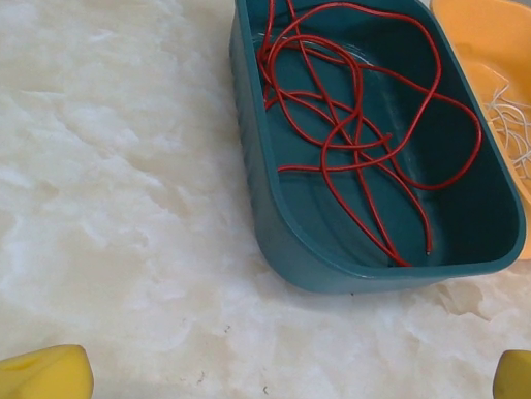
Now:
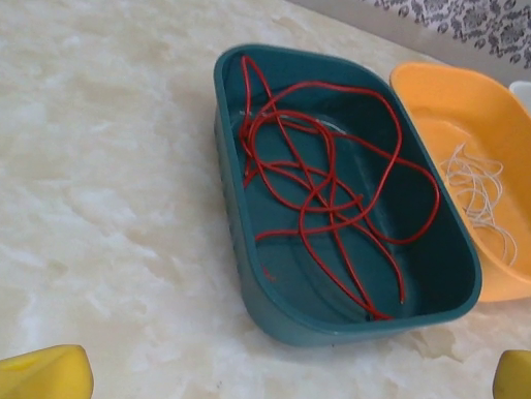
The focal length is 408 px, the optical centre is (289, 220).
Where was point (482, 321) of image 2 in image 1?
[512, 280]
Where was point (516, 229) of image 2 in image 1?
out of view
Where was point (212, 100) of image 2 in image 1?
[228, 18]
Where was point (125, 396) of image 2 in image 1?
[122, 334]
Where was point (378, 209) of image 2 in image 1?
[407, 151]
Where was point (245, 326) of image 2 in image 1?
[257, 267]
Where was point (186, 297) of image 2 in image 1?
[193, 231]
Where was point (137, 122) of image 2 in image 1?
[142, 35]
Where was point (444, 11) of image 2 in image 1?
out of view
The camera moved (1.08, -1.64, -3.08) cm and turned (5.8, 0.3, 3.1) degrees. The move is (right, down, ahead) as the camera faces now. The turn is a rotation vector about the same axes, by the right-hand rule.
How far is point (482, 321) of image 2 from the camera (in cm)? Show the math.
Match in image 1: (512, 280)
Lens distortion: small
Without the rotation = (512, 280) rotated by (-5.8, -0.3, -3.1) degrees = (517, 310)
Shift in x = 517 - 482 = 35 px
Pixels from centre = 517 - 289 = 228 px
Depth = (focal length * move right - pixels from centre * move ahead) / shift = (408 * 1.08 - 228 * (-3.08)) / 35 = (440.64 - (-702.24)) / 35 = 1142.88 / 35 = 32.7 cm
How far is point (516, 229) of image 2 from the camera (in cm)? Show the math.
Match in image 1: out of view, so can't triangulate
Depth ≈ 40.4 cm
